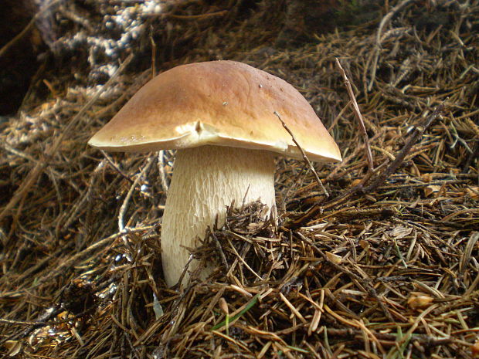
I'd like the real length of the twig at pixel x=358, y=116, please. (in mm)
59 mm

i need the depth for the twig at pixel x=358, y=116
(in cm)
16.9 cm

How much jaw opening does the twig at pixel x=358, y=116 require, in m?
0.003 m

